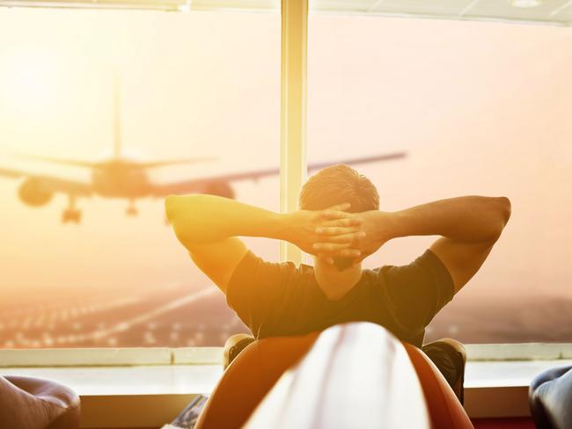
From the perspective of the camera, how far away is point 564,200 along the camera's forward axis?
289cm

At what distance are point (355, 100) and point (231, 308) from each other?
2.21m

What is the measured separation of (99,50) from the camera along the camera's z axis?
3.19m

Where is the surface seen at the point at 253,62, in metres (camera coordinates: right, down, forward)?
(-0.19, -0.88, 3.12)

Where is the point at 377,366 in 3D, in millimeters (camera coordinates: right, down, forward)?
(168, 280, 994)

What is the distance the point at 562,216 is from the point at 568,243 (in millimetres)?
186

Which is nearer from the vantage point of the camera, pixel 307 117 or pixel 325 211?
pixel 325 211

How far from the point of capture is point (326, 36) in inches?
95.1

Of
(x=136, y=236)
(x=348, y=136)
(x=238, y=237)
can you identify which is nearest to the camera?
(x=238, y=237)

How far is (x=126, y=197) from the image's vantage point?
4.29 m

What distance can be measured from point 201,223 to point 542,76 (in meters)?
2.58

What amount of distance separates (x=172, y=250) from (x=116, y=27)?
1.39m

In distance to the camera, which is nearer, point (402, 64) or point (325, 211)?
point (325, 211)

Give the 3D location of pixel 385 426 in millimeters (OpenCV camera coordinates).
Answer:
(167, 359, 909)

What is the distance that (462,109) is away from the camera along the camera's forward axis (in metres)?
3.26

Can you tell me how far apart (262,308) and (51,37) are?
8.20 feet

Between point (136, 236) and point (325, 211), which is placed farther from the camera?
point (136, 236)

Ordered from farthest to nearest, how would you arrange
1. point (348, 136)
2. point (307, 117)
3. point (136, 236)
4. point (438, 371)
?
point (136, 236) > point (348, 136) > point (307, 117) > point (438, 371)

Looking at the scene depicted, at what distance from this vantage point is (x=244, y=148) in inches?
149

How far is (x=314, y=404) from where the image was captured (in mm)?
937

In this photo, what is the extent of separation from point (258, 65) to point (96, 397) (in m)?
1.86

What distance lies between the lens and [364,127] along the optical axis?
313cm

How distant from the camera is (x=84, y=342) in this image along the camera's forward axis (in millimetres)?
2451
